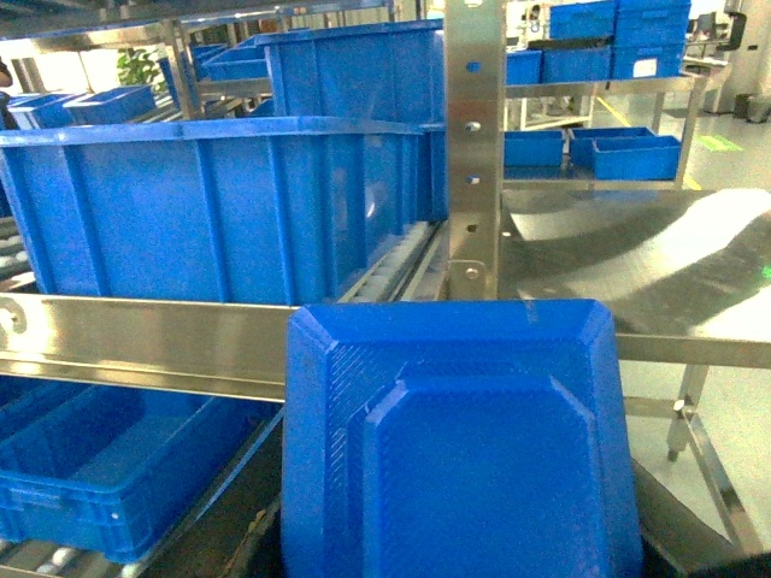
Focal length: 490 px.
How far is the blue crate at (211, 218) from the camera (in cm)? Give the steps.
Physical size ≈ 16.0 cm
Opposite edges: (211, 121), (211, 300)
Size in pixels = 300 - 121 = 179 px
Depth = focal length × physical size / size in pixels = 490 × 16.0 / 179 = 43.8 cm
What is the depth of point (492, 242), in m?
0.500
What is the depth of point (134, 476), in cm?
81.1
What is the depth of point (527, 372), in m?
0.063
